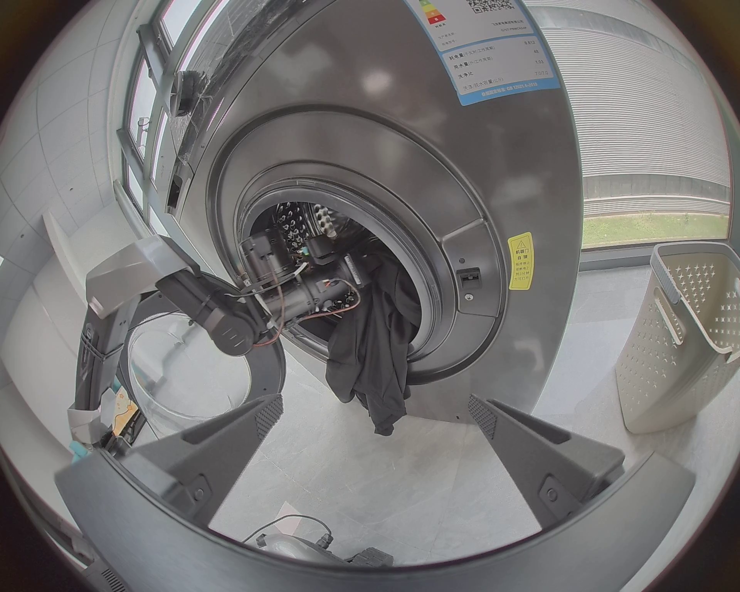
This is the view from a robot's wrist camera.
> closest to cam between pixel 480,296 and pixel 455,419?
Between pixel 455,419 and pixel 480,296, the nearer to the camera turns out to be pixel 480,296.
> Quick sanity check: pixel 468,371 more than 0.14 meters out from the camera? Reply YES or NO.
YES
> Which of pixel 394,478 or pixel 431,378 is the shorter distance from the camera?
In the comparison between pixel 394,478 and pixel 431,378, the closer to the camera is pixel 431,378.
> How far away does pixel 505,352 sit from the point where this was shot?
The picture puts pixel 505,352 at a depth of 0.210 meters.
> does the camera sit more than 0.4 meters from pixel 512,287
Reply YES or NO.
NO
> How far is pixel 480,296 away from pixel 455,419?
From pixel 480,296 to pixel 455,419 it is 0.412 meters.
